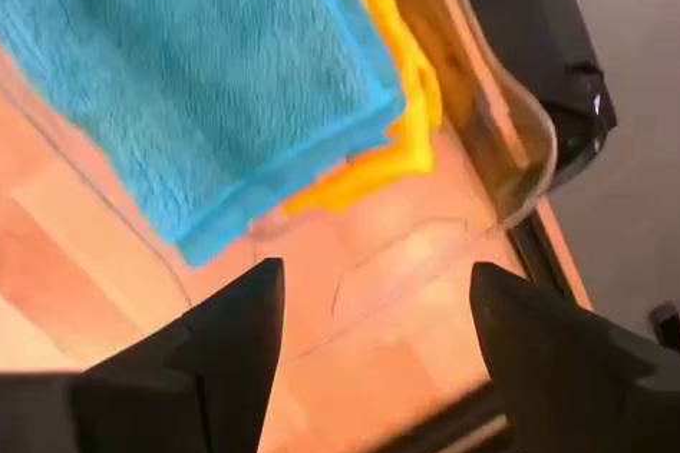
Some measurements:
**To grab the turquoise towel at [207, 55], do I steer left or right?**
Left

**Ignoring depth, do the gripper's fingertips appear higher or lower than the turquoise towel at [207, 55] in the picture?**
Lower

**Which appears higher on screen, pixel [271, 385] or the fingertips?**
The fingertips

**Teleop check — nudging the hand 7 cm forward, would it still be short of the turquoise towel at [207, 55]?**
Yep

